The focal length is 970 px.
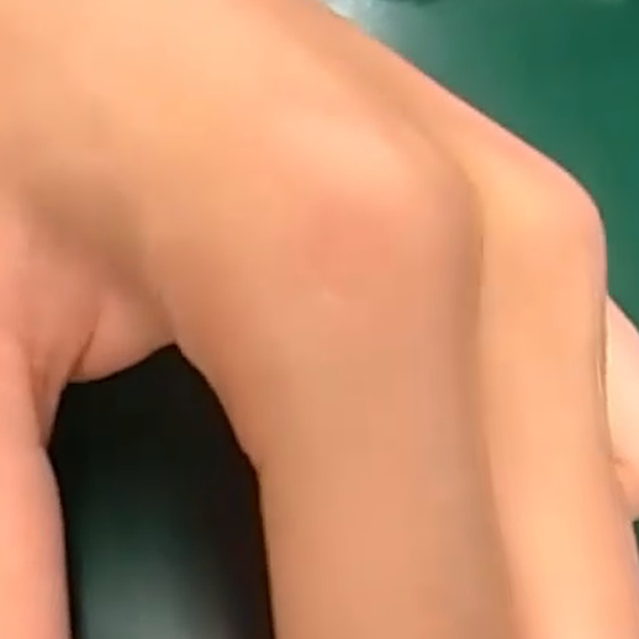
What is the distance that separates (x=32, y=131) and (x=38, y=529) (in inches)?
1.67

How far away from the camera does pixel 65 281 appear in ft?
0.343

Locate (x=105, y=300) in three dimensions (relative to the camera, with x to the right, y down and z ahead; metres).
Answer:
(-0.023, -0.002, 0.103)

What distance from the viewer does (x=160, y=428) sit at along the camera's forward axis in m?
0.142

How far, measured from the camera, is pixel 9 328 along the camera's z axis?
10.4cm

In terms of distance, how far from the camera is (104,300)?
0.337ft

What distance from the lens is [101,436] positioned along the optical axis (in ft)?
0.463

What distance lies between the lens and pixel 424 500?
0.081m

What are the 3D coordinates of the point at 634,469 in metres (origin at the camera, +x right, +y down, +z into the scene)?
(0.040, 0.019, 0.133)

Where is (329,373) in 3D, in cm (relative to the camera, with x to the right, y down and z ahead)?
(0.1, 0.4, 8.1)

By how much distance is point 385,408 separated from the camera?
0.081 meters

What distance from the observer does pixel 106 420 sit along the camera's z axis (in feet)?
0.461

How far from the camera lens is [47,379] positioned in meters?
0.109
